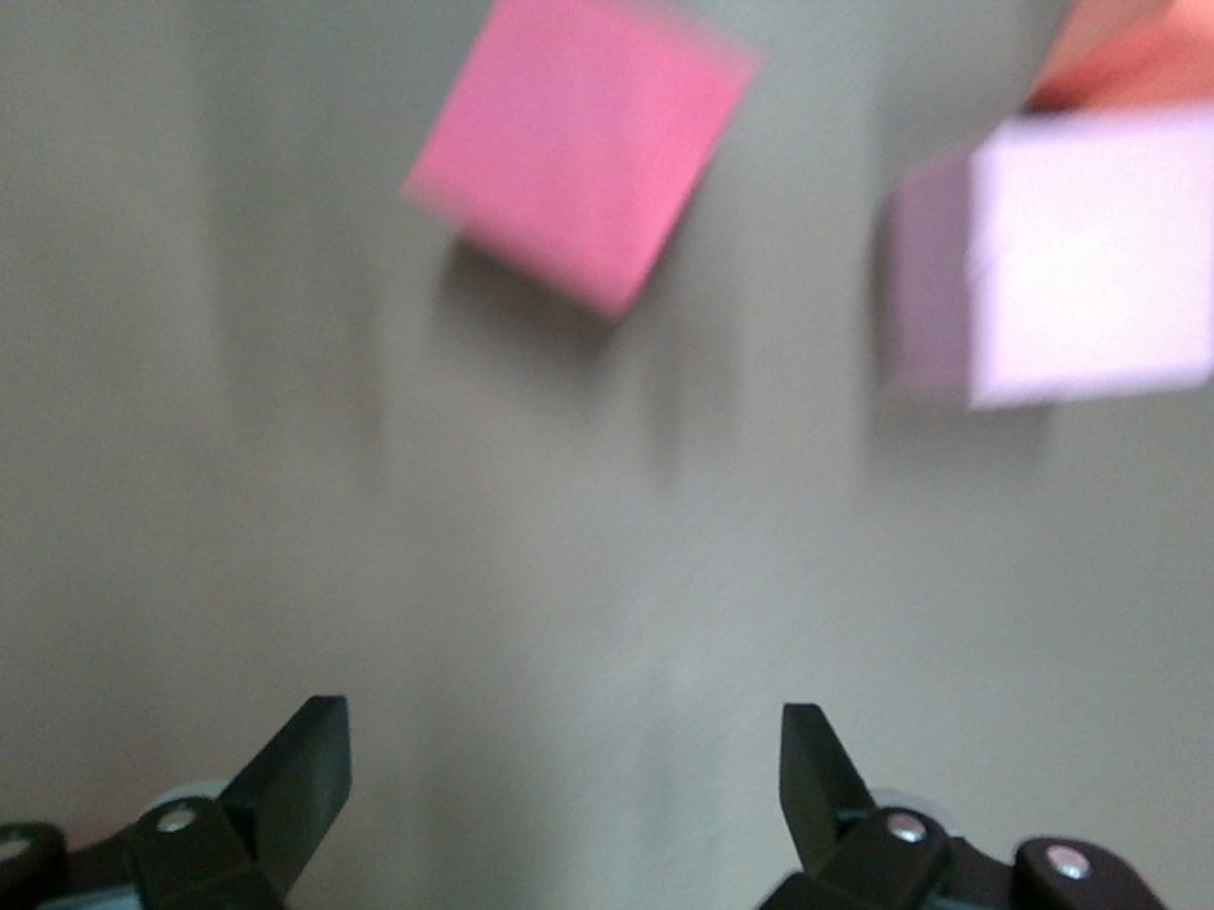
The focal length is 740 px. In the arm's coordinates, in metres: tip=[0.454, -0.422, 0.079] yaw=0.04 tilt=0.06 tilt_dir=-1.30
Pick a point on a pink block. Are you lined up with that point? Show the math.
Pink block: at (566, 152)
Where the gripper would land: (579, 607)
Gap right in the picture ~ 0.002 m
Gap up in the picture ~ 0.132 m
Picture right, in the arm's axes = (cos(yaw), sin(yaw)) = (cos(0.04), sin(0.04)) = (0.999, 0.040)
Picture up, in the arm's axes = (-sin(yaw), cos(yaw)) = (-0.040, 0.999)
Move = gap right * picture right + gap up * picture up = 0.002 * (0.999, 0.040) + 0.132 * (-0.040, 0.999) = (-0.003, 0.132) m
Goal = tip + move = (0.454, -0.422) + (-0.003, 0.132) = (0.451, -0.290) m
Length of the move = sqrt((-0.003)**2 + 0.132**2) = 0.132 m
Lined up (within 0.02 m)? 0.132 >= 0.02, so no
